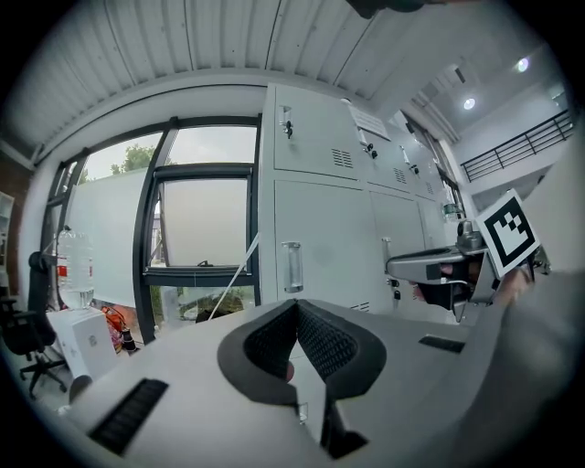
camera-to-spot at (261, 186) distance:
29.7 centimeters.
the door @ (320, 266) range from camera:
29.9 centimeters.
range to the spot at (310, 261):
29.5 centimeters.
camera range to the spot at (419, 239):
41.7 centimeters.
